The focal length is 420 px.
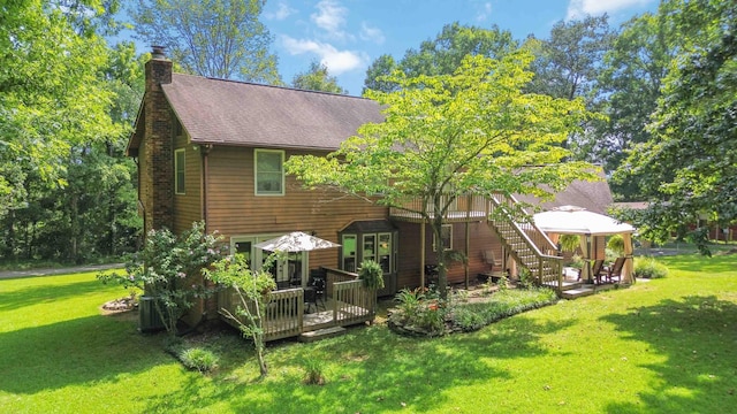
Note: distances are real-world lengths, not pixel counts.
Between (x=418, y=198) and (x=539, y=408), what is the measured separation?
9.60 m

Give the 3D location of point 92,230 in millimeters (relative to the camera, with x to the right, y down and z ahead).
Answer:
(-19885, 1702, 30250)

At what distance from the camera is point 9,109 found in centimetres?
812

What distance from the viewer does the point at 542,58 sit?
4566 centimetres

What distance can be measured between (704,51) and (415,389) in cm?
1178

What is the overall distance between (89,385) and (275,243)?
508 cm

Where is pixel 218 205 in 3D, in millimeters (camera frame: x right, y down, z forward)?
(-4323, -50, 12070)

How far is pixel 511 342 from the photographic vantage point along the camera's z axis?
9.91 meters

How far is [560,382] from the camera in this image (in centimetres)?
740

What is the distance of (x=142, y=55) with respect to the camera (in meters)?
33.0

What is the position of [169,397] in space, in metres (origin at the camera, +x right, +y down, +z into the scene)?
(-3.71, 3.56, 7.83)

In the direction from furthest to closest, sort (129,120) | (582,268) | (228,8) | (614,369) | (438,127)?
1. (228,8)
2. (129,120)
3. (582,268)
4. (438,127)
5. (614,369)

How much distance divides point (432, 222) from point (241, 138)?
6.13 meters

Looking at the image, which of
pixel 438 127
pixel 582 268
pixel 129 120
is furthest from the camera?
pixel 129 120

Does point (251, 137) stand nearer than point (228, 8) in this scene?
Yes

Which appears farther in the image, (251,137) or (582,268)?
(582,268)

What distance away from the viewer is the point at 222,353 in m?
10.2

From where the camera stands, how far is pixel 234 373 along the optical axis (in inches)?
353

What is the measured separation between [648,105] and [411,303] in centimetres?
4021

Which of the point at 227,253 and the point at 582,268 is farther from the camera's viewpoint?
the point at 582,268

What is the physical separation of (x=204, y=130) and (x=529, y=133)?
9.08 metres

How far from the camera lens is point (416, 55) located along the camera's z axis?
166 feet

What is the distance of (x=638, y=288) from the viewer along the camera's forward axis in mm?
15805
